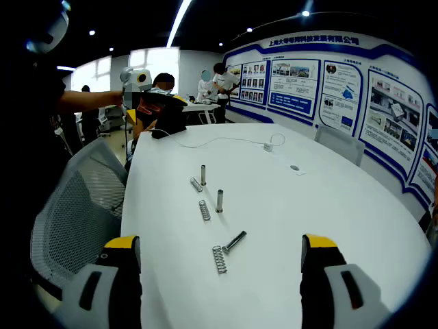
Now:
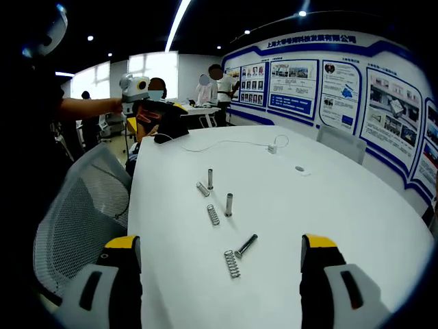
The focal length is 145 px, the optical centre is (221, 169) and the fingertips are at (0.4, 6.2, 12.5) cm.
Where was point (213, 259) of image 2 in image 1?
[202, 255]
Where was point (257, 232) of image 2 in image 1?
[247, 229]
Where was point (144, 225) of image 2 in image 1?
[137, 218]
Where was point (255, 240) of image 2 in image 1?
[244, 236]
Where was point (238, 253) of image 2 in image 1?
[226, 249]
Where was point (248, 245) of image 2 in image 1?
[237, 241]
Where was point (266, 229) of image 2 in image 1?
[257, 226]
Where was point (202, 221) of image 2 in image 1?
[194, 216]
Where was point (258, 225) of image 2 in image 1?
[249, 222]
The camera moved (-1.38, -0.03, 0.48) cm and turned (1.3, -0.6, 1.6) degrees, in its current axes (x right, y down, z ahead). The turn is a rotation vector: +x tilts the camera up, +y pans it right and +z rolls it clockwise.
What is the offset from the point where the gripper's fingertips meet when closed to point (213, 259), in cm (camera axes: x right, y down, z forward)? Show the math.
Match in image 1: (202, 255)
Lens distortion: too large to triangulate
Estimated depth ≈ 21.8 cm
Right of the camera ≈ -1.5 cm
Down from the camera ≈ 15.7 cm
From the fingertips = (right, down, depth) - fingertips = (-1.5, 15.7, 21.8) - (0.4, 6.2, 12.5) = (-1.9, 9.5, 9.3) cm
Between the fingers? no
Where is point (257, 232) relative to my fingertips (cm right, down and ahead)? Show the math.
Match in image 1: (247, 229)
Lens distortion: small
Without the rotation = (247, 229) rotated by (-1.3, 0.6, -1.6) degrees = (251, 232)
Parallax in x = 251 - 257 = -6 px, too small to triangulate
Estimated depth ≈ 27.4 cm
Right of the camera ≈ 7.5 cm
Down from the camera ≈ 12.9 cm
From the fingertips = (right, down, depth) - fingertips = (7.5, 12.9, 27.4) - (0.4, 6.2, 12.5) = (7.1, 6.7, 14.9) cm
Between the fingers? no
